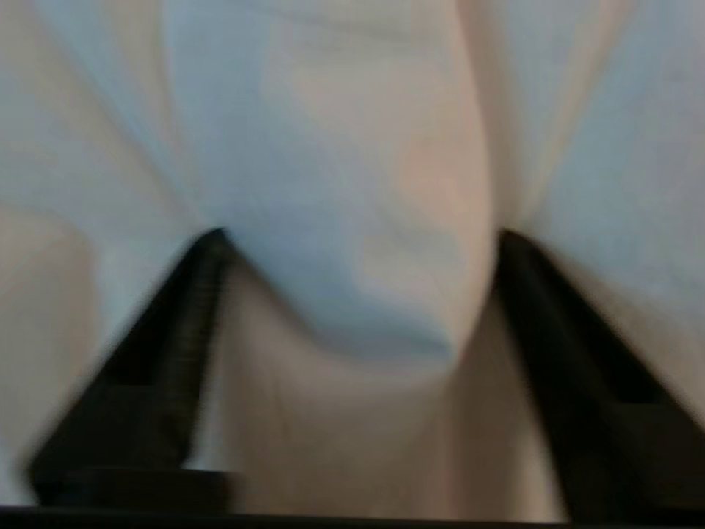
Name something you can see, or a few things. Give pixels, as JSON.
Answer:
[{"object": "duvet", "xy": [323, 146]}]

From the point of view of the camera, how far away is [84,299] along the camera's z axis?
13.7 cm

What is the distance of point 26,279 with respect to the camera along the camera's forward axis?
5.55 inches

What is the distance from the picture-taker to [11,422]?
13.6 centimetres

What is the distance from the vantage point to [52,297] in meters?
0.140

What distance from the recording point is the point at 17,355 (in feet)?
0.452
